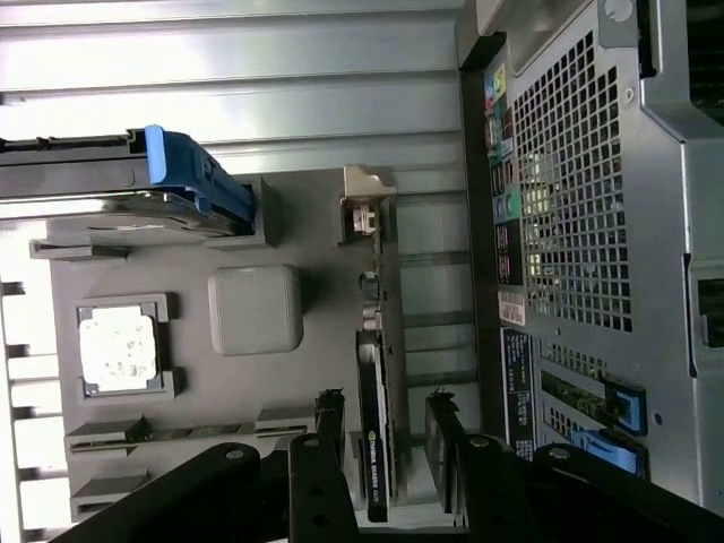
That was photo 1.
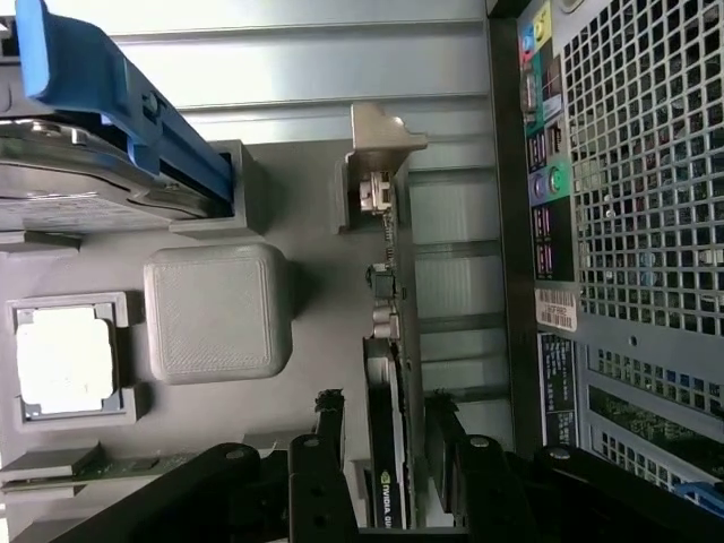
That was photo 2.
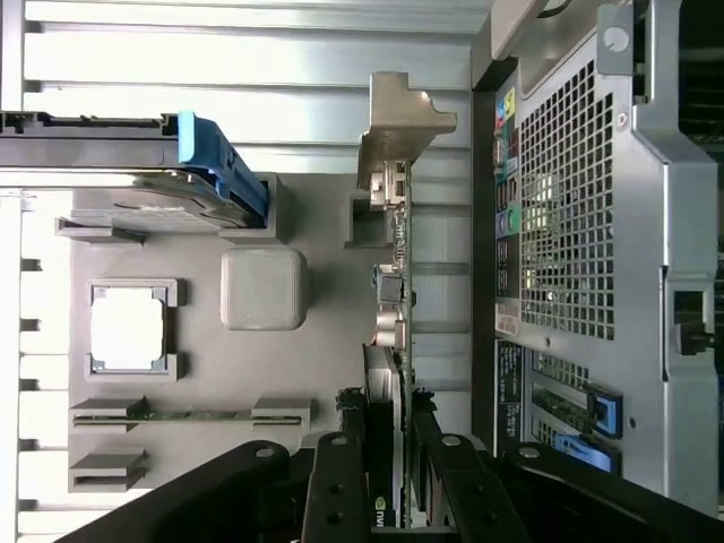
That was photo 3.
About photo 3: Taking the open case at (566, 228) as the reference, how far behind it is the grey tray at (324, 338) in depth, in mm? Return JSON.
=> {"result_mm": 98}
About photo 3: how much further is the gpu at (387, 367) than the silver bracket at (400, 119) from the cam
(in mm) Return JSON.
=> {"result_mm": 24}
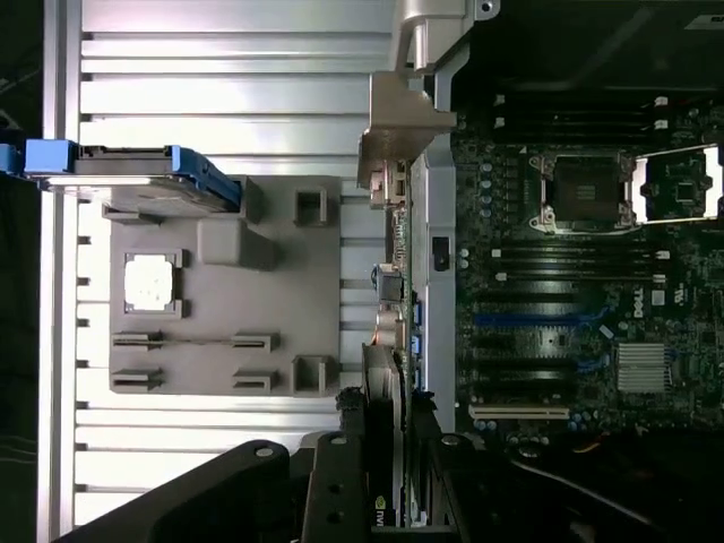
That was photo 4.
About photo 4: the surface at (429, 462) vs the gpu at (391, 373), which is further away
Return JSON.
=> {"result": "gpu at (391, 373)"}
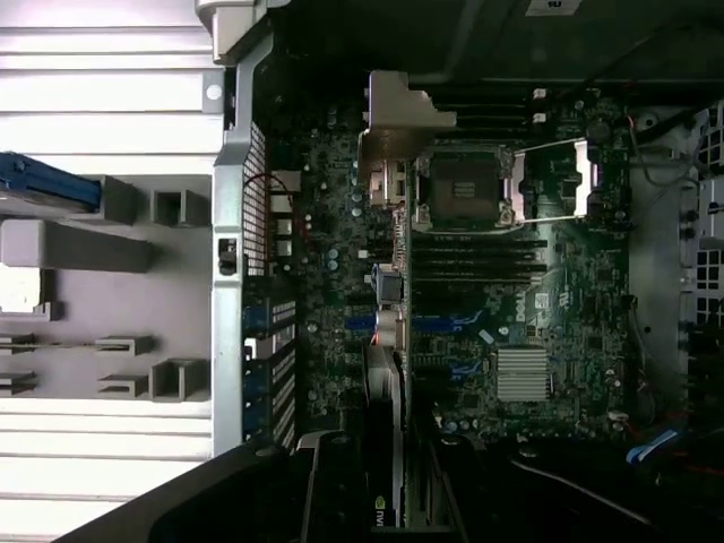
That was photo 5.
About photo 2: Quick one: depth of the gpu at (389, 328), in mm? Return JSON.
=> {"result_mm": 161}
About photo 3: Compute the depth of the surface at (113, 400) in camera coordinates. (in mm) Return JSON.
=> {"result_mm": 283}
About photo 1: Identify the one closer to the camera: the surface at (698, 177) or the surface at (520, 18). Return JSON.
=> {"result": "surface at (698, 177)"}
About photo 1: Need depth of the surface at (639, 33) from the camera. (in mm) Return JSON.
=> {"result_mm": 140}
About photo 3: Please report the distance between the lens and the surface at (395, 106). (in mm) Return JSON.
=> {"result_mm": 125}
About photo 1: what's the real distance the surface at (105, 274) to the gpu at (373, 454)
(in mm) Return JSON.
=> {"result_mm": 198}
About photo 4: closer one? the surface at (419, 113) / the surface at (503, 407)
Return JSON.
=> {"result": "surface at (419, 113)"}
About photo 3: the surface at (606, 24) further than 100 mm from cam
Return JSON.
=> {"result": true}
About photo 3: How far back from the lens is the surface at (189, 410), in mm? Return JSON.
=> {"result_mm": 290}
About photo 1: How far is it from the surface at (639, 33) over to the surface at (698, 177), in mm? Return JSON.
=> {"result_mm": 52}
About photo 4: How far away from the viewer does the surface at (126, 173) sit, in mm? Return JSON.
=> {"result_mm": 272}
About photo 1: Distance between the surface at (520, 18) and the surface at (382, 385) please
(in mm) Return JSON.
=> {"result_mm": 197}
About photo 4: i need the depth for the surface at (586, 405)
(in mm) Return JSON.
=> {"result_mm": 403}
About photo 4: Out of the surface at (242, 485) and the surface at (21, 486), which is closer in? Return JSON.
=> {"result": "surface at (242, 485)"}
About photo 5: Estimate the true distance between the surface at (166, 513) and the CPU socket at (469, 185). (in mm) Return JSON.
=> {"result_mm": 353}
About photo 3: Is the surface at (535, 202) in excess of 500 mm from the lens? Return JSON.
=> {"result": false}
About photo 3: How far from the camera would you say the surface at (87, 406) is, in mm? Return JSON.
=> {"result_mm": 271}
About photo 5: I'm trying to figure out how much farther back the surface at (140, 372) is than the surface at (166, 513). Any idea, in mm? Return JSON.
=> {"result_mm": 330}
